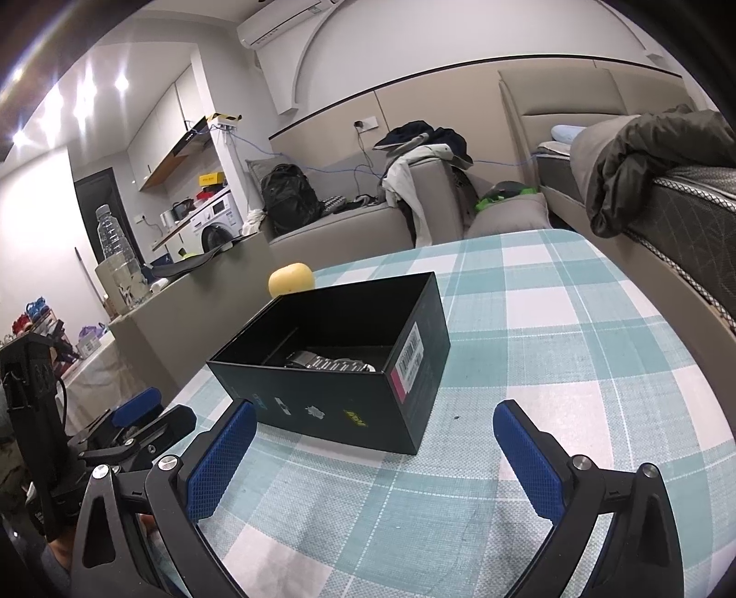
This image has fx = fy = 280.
I want to know how far pixel x=462, y=355 is from the camera. From the lens, pixel x=462, y=355 is about 23.3 centimetres away.
Which is nearer to us in this shot, pixel x=406, y=158 or pixel x=592, y=230? Of pixel x=406, y=158 and pixel x=592, y=230, the camera is closer to pixel x=592, y=230.
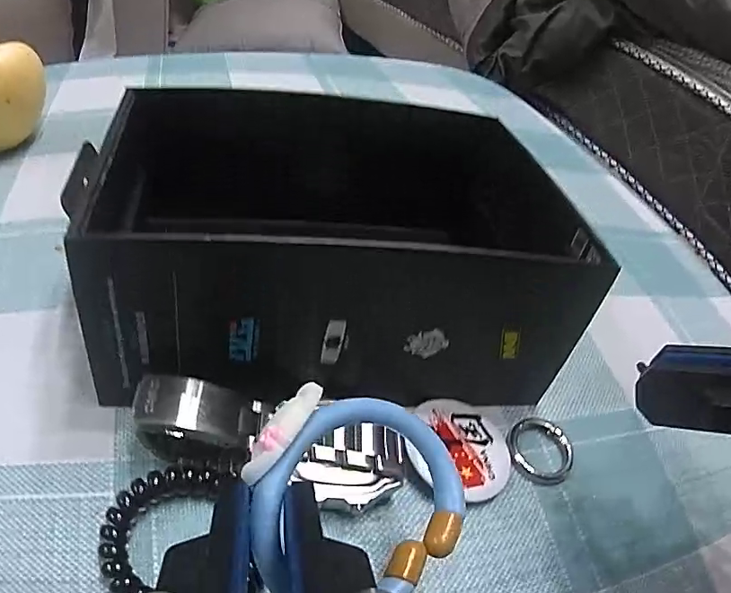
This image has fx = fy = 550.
I want to know how far pixel x=592, y=394 is from the camera. From the lens, pixel x=592, y=394 is about 23.3 centimetres away.
Which is nearer to us in this shot, pixel x=483, y=95 or pixel x=317, y=585? Of pixel x=483, y=95 and pixel x=317, y=585, the camera is closer to pixel x=317, y=585.
